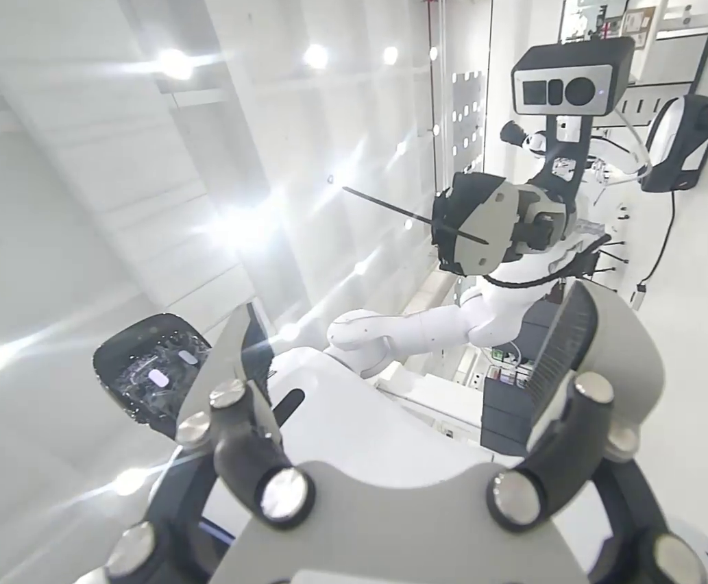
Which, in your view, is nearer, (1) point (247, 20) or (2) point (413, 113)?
(1) point (247, 20)

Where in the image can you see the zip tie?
(384,204)

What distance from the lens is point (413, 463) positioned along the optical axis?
36.0 centimetres

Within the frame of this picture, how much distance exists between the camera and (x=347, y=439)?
40.1cm

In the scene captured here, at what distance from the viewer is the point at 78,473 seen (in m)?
4.116

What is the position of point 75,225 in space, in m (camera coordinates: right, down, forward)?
(-2.775, -0.702, 3.659)

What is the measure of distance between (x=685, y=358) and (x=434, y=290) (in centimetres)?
571.2

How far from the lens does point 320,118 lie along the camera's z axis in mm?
5090

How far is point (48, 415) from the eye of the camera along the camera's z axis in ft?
12.606

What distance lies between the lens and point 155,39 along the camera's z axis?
3710 mm

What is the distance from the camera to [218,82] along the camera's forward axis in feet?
13.645

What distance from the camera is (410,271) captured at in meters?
7.569

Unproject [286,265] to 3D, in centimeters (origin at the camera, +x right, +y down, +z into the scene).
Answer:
(-106.7, -46.3, 544.7)

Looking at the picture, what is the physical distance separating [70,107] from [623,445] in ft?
15.393

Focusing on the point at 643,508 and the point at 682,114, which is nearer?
the point at 643,508

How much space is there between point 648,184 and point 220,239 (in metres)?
4.858

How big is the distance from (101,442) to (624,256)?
6803 mm

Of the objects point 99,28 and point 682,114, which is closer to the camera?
point 682,114
